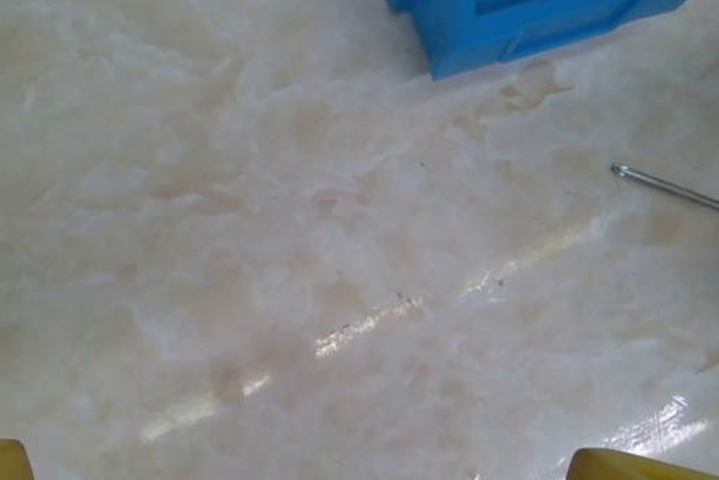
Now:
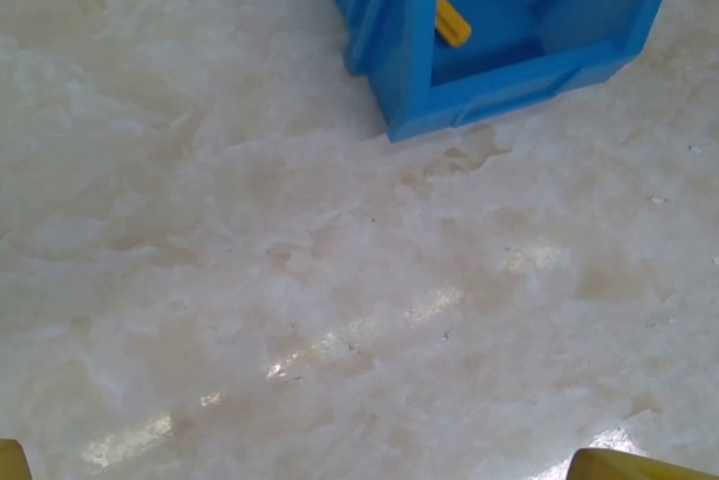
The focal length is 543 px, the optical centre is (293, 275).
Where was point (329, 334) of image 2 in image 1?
[377, 282]
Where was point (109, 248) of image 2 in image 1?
[153, 196]
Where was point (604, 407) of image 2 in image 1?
[674, 360]
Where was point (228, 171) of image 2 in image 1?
[272, 116]
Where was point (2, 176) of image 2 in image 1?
[48, 128]
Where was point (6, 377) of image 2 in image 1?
[56, 324]
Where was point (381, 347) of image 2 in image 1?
[432, 295]
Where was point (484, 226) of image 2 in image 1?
[542, 168]
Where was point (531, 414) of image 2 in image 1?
[593, 366]
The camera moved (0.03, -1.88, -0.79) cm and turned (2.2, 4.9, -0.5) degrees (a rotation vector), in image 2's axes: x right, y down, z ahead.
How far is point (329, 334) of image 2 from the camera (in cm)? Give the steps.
Same point in image 1: (377, 282)
Lens distortion: small
With the camera's turn undone = (377, 282) rotated by (-2.2, -4.9, 0.5) degrees = (330, 303)
Parallax in y = 303 - 334 = -31 px
Pixels from centre = 303 - 275 = 28 px
Depth = (focal length · move down - pixels from centre · move ahead) / parallax = (543 · (-1.88) - 28 · (-0.79)) / (-31) = (-1020.84 - (-22.12)) / (-31) = -998.72 / (-31) = 32.2 cm
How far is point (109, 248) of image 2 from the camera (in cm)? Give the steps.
Same point in image 1: (153, 196)
Lens distortion: small
With the camera's turn undone = (153, 196) rotated by (-2.2, -4.9, 0.5) degrees = (104, 214)
Parallax in y = 214 - 248 = -34 px
Pixels from centre = 214 - 275 = -61 px
Depth = (focal length · move down - pixels from centre · move ahead) / parallax = (543 · (-1.88) - (-61) · (-0.79)) / (-34) = (-1020.84 - 48.19) / (-34) = -1069.03 / (-34) = 31.4 cm
